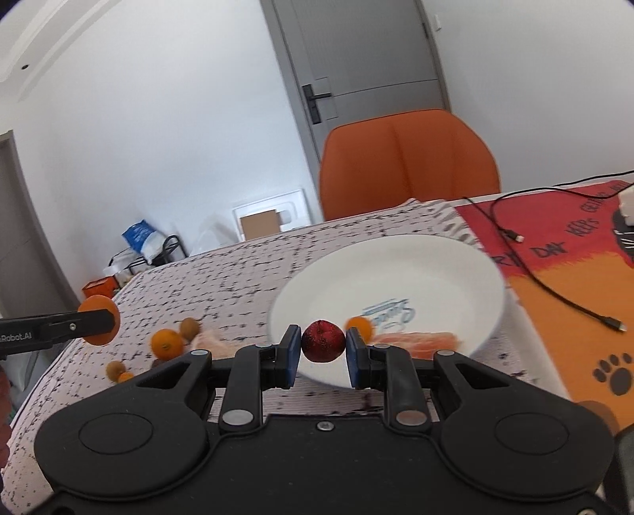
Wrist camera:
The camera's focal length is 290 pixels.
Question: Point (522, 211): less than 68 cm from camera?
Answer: yep

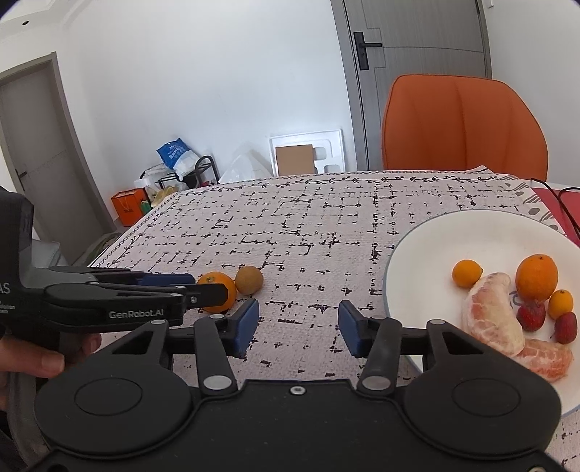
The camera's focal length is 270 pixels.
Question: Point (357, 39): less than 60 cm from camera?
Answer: nope

